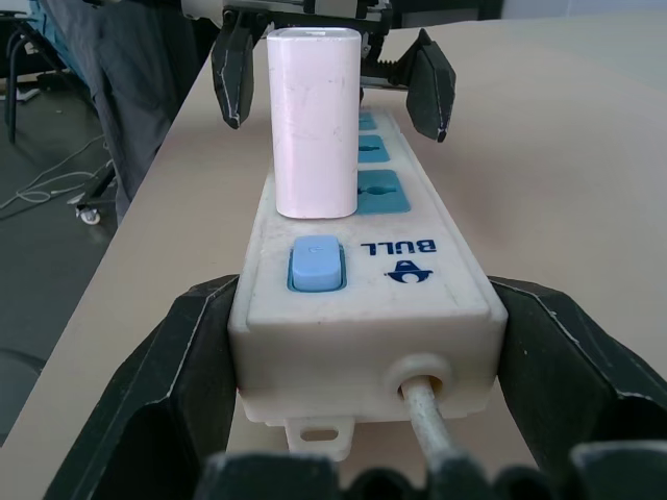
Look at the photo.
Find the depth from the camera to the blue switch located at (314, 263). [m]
0.089 meters.
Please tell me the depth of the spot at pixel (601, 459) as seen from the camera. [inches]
2.0 inches.
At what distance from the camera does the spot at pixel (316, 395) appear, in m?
0.088 meters.
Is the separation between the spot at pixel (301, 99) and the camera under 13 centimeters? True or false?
True.
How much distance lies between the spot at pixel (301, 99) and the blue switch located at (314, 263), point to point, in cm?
4.0 centimeters.
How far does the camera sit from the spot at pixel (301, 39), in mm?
93 millimeters.
